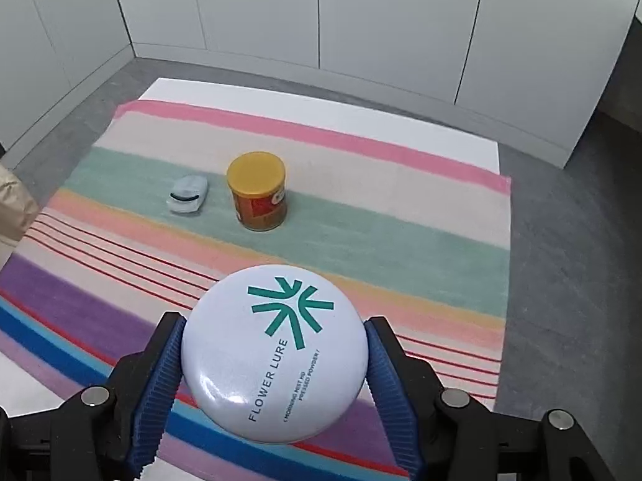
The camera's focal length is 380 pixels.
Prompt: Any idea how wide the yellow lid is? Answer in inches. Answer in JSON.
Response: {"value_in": 2.2}

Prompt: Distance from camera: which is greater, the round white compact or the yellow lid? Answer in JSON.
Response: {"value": "yellow lid"}

